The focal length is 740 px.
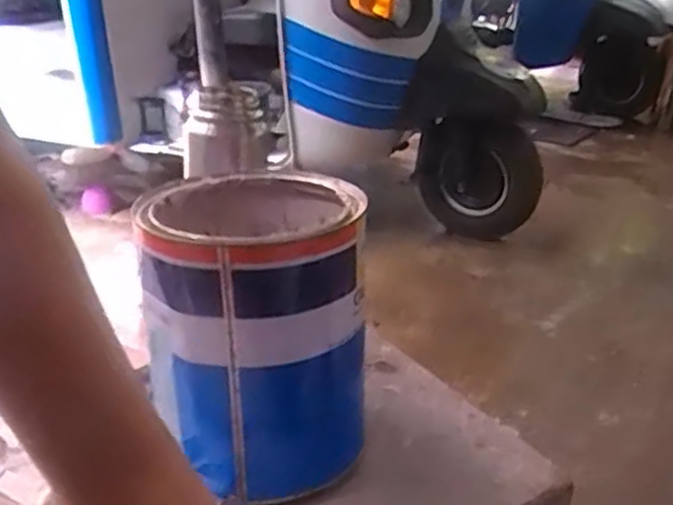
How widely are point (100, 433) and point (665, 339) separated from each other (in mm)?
1948

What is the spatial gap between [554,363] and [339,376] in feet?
5.199

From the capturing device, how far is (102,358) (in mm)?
355

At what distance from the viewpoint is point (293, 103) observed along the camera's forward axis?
2427 mm

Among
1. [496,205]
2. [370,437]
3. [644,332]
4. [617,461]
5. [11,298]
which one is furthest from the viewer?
[496,205]

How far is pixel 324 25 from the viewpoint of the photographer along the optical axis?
2.260 metres

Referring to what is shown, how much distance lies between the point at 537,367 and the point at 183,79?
65.38 inches

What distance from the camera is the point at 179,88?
2.787 m

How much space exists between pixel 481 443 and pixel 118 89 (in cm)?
242.8

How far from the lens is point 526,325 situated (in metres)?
2.219

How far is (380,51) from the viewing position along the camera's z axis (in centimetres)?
228.8

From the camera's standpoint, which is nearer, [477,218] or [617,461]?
[617,461]

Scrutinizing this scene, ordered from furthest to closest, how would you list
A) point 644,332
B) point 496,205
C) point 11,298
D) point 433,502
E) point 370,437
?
point 496,205 → point 644,332 → point 370,437 → point 433,502 → point 11,298

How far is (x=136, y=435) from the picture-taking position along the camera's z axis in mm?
356

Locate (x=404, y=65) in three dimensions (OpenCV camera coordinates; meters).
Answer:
(0.211, -0.577, 2.294)

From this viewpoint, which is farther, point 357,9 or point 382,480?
point 357,9

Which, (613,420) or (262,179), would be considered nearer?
(262,179)

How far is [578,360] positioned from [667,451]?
1.262 ft

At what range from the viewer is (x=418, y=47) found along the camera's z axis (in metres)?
2.258

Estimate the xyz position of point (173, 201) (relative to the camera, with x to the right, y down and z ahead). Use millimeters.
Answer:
(-125, -39, 579)

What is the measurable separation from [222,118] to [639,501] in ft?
4.345

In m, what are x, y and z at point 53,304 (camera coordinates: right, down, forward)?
(-0.130, 0.024, 0.350)

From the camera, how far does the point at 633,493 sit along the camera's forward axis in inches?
62.28
